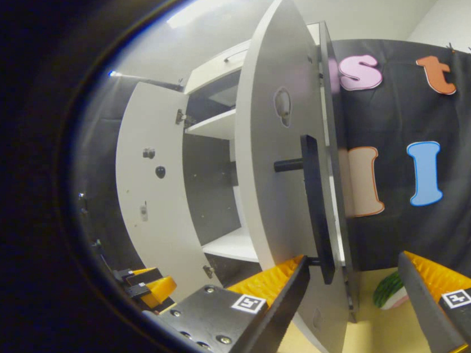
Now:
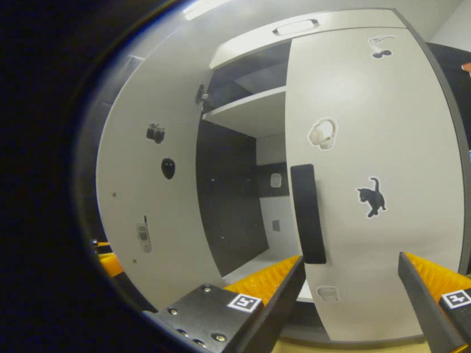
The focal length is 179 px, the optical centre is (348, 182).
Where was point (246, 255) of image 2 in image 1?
[222, 231]
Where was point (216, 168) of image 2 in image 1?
[198, 166]
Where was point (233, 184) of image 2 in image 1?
[211, 178]
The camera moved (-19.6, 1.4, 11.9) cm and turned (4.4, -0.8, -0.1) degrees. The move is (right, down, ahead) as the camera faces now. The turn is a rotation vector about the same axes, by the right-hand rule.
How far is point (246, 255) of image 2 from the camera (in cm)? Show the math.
Match in image 1: (222, 231)
Lens distortion: too large to triangulate
Depth by eye: about 41.6 cm
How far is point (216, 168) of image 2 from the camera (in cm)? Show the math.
Match in image 1: (198, 166)
Lens distortion: too large to triangulate
Depth by eye: about 35.3 cm
